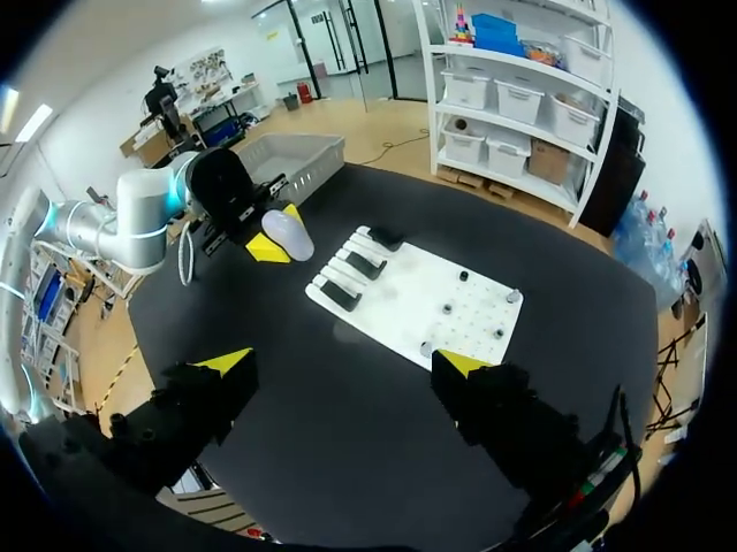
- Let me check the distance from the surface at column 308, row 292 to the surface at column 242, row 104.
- around 476.0 centimeters
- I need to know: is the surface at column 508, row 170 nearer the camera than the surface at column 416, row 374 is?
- no
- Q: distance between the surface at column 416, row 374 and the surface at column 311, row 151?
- around 60.2 centimeters
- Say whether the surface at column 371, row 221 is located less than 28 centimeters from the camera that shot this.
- no
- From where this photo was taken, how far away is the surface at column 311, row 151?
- around 61.5 centimeters
